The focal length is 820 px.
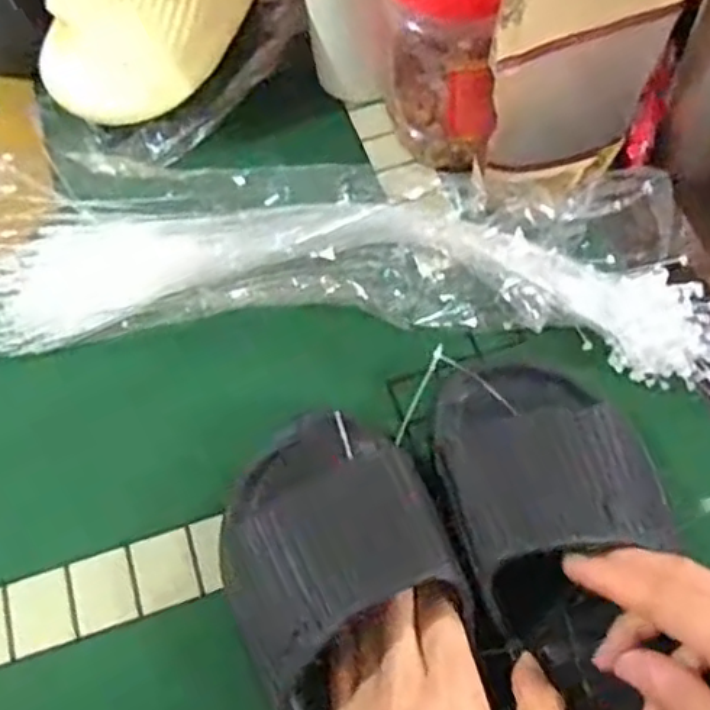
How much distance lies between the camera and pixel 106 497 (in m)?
0.454

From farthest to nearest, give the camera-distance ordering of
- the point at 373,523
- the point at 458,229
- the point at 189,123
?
the point at 189,123 → the point at 458,229 → the point at 373,523

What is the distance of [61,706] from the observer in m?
0.393

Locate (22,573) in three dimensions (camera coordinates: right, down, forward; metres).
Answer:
(-0.170, 0.114, 0.434)

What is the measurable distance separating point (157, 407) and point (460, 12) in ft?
0.896

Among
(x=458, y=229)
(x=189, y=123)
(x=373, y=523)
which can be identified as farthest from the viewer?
(x=189, y=123)

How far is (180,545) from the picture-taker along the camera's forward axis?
1.409 feet

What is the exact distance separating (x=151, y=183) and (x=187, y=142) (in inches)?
1.91

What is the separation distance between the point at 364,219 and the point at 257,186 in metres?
0.071

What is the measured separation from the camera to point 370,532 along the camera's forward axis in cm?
39.0

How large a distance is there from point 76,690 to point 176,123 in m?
0.355

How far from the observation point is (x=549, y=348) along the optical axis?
1.541 ft

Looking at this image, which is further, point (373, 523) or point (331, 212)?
point (331, 212)

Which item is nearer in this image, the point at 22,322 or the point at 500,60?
the point at 500,60

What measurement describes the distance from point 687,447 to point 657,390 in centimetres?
3.6

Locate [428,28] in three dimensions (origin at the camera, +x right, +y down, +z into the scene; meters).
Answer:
(0.042, -0.181, 0.465)

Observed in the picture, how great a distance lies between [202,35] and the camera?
53.4cm

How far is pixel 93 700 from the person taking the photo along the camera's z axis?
0.396 meters

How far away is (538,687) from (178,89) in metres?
0.422

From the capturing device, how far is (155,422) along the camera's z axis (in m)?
0.470

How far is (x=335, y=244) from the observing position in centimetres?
49.4

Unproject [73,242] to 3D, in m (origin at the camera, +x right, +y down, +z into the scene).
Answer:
(-0.169, -0.067, 0.523)
